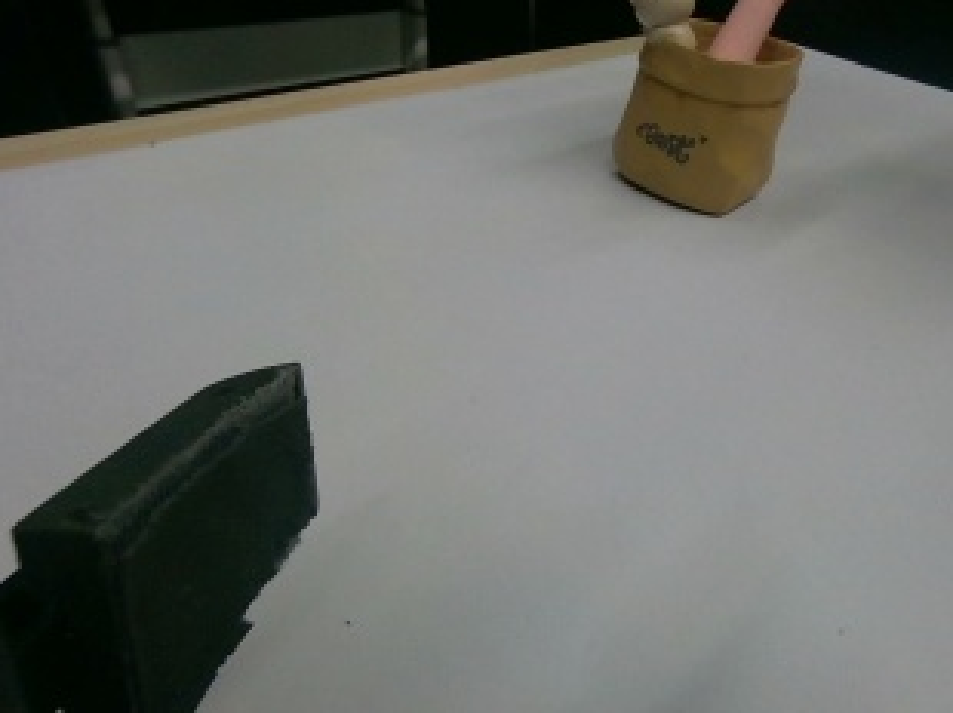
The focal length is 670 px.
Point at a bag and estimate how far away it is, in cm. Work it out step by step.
Location: (705, 106)
Edges: (631, 93), (775, 136)
Span in the image = √((775 - 631)² + (136 - 93)²) = 150 px
Actual span ≈ 7.5 cm
Distance from the camera = focal length · actual span / span in the image = 670 · 7.5 / 150 = 33.5 cm
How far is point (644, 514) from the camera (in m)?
0.187
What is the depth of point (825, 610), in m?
0.169
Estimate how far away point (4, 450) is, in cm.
17.8
